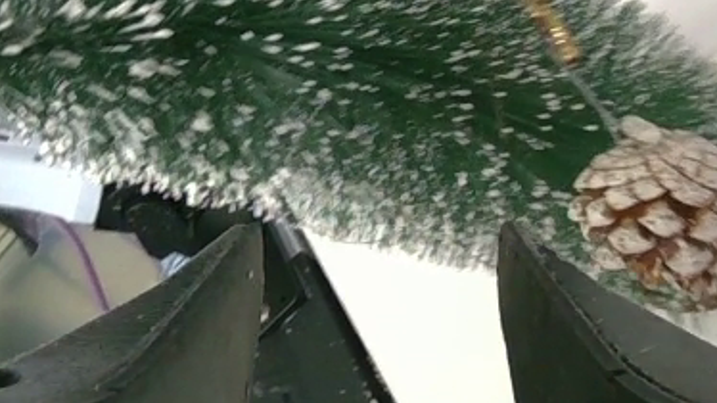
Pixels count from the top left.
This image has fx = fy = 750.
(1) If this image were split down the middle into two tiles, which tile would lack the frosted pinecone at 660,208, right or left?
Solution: Left
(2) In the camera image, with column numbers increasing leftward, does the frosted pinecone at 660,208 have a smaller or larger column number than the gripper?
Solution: Smaller
